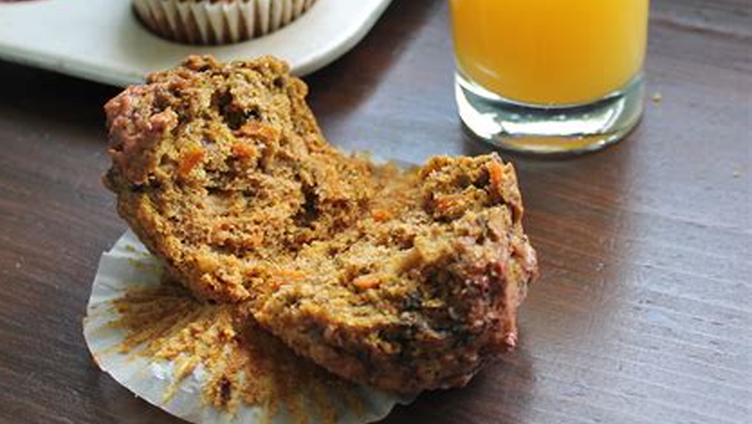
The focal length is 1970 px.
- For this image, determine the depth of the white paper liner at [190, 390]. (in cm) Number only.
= 49.0
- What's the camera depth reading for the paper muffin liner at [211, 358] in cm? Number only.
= 49.4
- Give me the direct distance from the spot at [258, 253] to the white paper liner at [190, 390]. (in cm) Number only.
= 4.8
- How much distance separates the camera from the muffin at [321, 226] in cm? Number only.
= 53.5
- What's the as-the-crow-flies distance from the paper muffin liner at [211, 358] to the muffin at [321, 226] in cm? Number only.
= 5.8
